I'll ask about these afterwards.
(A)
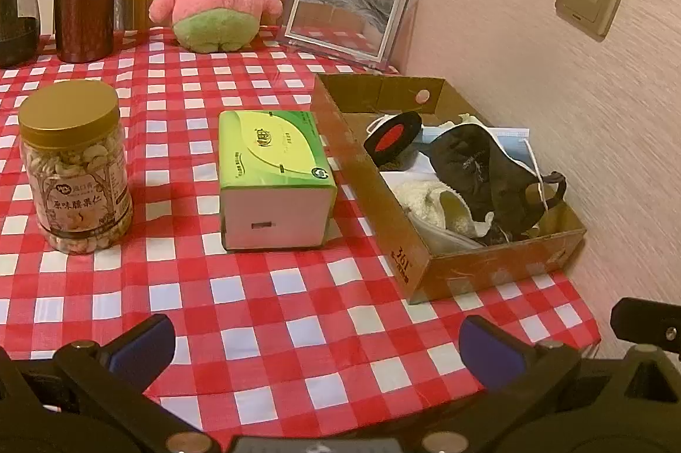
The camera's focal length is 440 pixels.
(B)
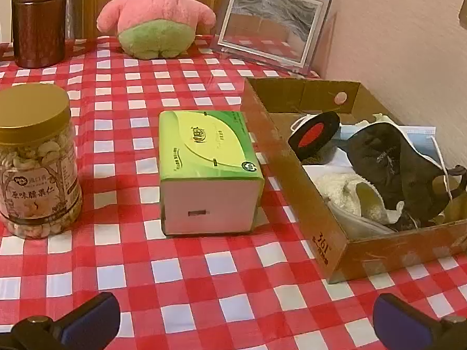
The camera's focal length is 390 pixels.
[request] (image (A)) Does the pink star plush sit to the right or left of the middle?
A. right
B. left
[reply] B
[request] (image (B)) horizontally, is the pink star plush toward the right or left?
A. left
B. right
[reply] A
